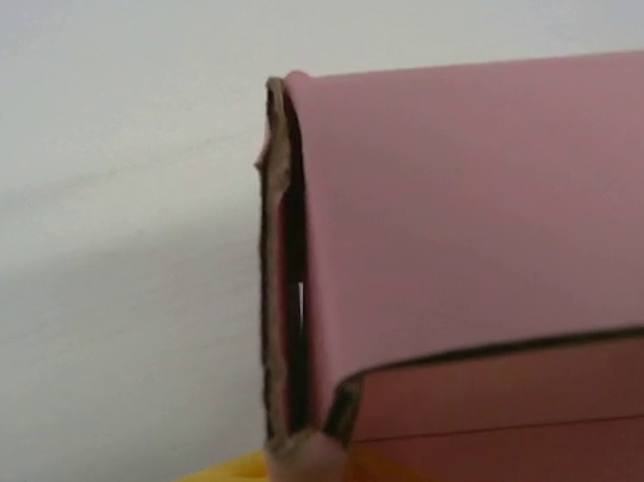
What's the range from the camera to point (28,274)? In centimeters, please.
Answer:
17.0 centimeters.
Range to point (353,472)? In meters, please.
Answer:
0.079 meters.
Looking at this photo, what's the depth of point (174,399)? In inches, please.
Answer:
5.6 inches.
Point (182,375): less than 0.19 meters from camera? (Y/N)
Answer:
Y.
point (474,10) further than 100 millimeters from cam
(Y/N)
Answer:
Y.
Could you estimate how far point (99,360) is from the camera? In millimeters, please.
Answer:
151 millimeters.
